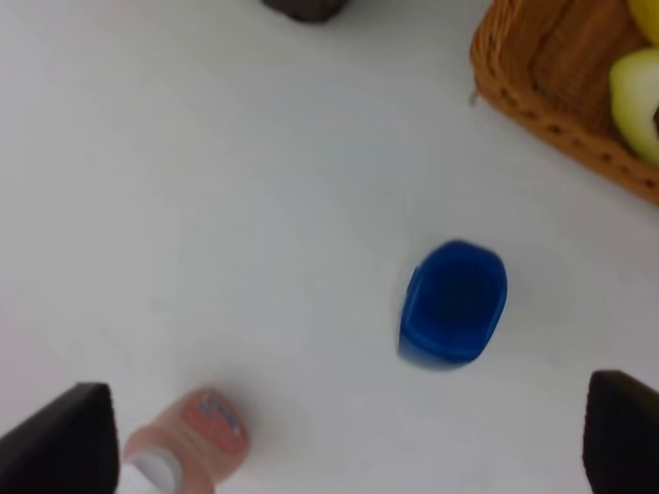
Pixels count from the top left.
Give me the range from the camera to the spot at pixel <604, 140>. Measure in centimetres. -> approximately 32.0 centimeters
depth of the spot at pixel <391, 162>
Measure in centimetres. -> approximately 39.2 centimeters
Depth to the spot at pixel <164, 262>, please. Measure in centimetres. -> approximately 39.5 centimeters
